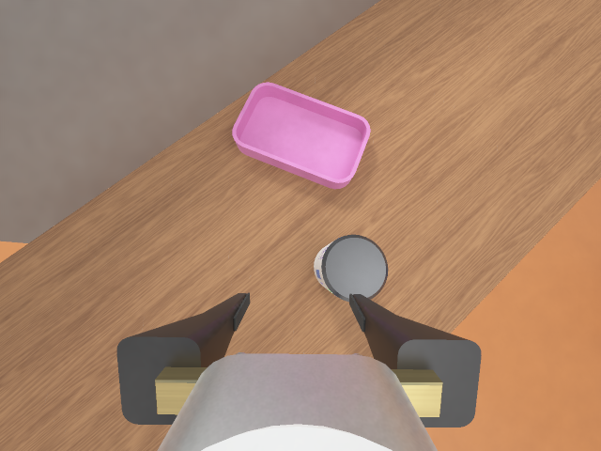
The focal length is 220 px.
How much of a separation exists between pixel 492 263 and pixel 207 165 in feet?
1.627

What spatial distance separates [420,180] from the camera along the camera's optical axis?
1.229 ft

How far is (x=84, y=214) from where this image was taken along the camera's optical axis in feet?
1.153

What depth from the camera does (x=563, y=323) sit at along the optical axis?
1222 mm

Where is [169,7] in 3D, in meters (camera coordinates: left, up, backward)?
(0.222, 0.368, -0.369)

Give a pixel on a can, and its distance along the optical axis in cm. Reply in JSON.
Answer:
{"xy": [351, 267], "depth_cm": 23.7}

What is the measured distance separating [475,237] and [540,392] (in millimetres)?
1531

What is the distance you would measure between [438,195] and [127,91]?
61.0 centimetres

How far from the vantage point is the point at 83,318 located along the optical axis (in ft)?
1.062

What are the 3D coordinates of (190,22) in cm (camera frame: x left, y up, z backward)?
(20.4, 37.7, -40.5)

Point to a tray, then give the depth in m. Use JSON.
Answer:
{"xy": [301, 134], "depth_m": 0.382}

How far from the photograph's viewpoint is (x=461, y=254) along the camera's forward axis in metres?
0.353

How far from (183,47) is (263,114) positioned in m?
0.228

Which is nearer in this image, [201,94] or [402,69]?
[402,69]

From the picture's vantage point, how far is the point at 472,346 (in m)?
0.069

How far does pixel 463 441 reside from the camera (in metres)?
1.107

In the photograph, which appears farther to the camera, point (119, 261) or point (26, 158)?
point (26, 158)

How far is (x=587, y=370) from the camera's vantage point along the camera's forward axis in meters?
1.180

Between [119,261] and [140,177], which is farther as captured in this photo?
[140,177]
